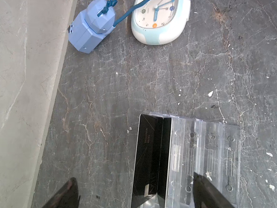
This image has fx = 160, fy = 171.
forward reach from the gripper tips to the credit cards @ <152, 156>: 7 cm.
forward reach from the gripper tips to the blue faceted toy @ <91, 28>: 25 cm.
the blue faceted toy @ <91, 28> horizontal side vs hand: Left.
